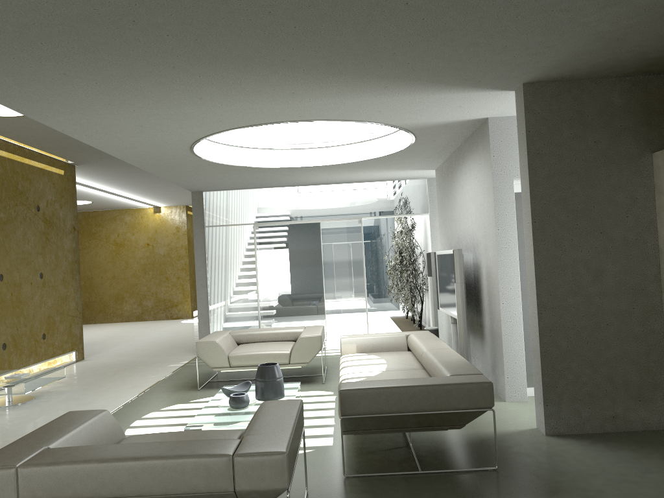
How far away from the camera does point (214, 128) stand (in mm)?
5286

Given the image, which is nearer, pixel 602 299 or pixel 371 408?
pixel 371 408

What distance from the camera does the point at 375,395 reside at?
3755 millimetres

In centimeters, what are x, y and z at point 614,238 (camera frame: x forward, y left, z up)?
(439, -216, 8)

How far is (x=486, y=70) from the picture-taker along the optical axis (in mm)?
4066

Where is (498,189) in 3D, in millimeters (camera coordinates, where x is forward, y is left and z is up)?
(5459, -1579, 569)

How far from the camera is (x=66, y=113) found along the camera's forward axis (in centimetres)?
454

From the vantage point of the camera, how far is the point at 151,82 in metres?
3.92

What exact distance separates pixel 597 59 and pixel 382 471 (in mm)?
3165

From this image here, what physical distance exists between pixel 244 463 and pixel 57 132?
6385 millimetres

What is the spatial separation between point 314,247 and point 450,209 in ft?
8.75

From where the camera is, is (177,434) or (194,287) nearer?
(177,434)

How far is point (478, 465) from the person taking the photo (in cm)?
384

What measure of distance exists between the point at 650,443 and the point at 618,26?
2827 millimetres

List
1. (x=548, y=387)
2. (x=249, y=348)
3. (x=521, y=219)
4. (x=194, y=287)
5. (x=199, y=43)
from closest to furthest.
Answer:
(x=199, y=43) < (x=548, y=387) < (x=521, y=219) < (x=249, y=348) < (x=194, y=287)

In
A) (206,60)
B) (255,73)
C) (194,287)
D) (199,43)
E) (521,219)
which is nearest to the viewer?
(199,43)

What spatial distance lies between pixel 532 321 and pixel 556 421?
30.2 inches

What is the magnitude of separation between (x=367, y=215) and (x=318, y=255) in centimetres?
103

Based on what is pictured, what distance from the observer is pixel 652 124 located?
4.41 metres

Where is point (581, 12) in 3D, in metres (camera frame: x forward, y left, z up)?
(3.16, -1.37, 1.30)

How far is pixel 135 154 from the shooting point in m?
6.24

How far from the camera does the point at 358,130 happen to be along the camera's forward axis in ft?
22.8

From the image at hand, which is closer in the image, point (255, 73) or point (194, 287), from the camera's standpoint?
point (255, 73)
